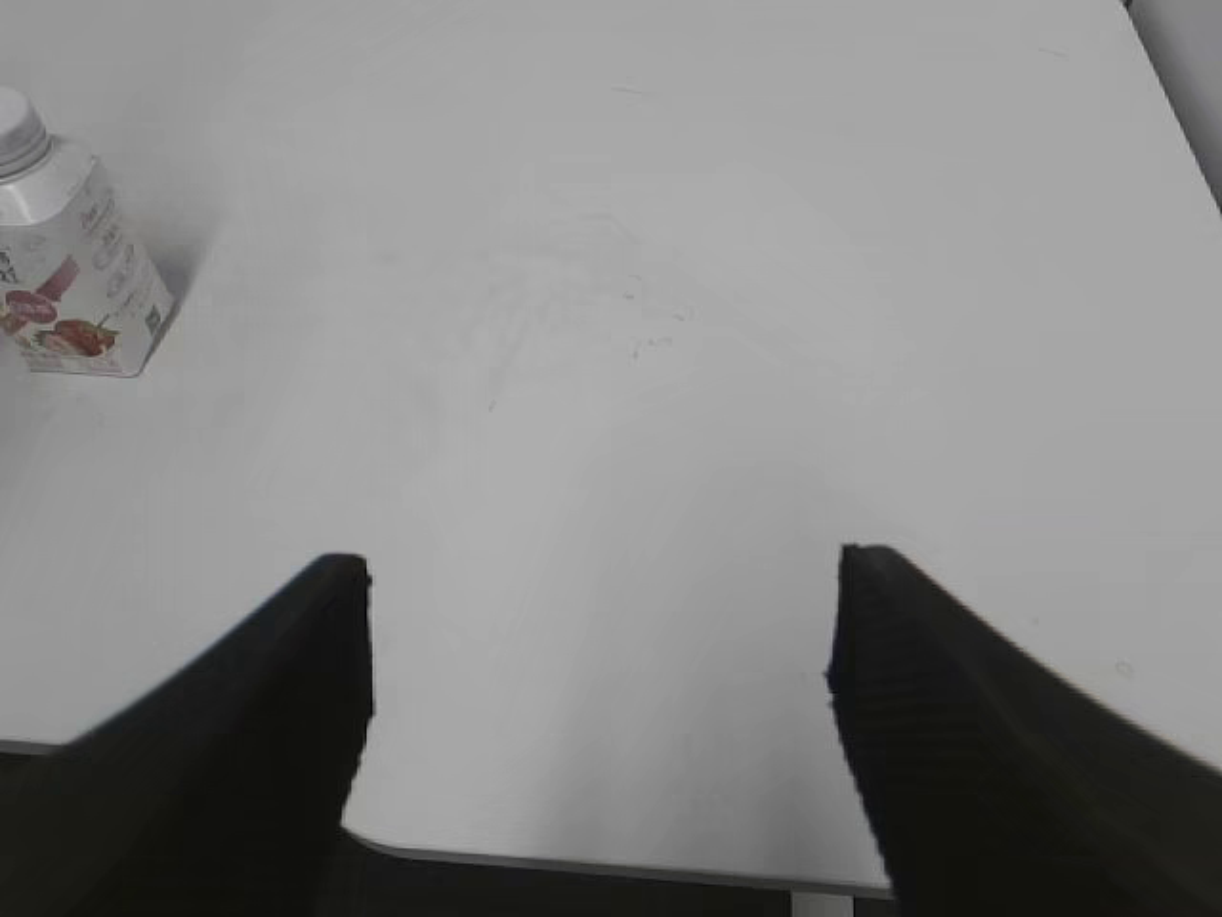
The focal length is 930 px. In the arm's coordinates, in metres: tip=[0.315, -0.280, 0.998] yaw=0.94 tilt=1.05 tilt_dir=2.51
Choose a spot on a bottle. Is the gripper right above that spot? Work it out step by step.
Bottle: pixel (77, 268)
Where the gripper would land: (596, 915)
Gap right in the image: about -0.215 m
Gap up in the image: about 0.238 m
Image right, in the arm's axes = (cos(yaw), sin(yaw)) = (cos(0.94), sin(0.94)) = (0.590, 0.808)
Image up, in the arm's axes = (-sin(yaw), cos(yaw)) = (-0.808, 0.590)
Move = gap right * image right + gap up * image up = -0.215 * (0.590, 0.808) + 0.238 * (-0.808, 0.590) = (-0.319, -0.033) m
Target = tip + move = (0.315, -0.280) + (-0.319, -0.033) = (-0.004, -0.313) m
Distance to move = sqrt((-0.319)^2 + (-0.033)^2) = 0.321 m
Lined up (within 0.02 m)? 0.321 >= 0.02, so no
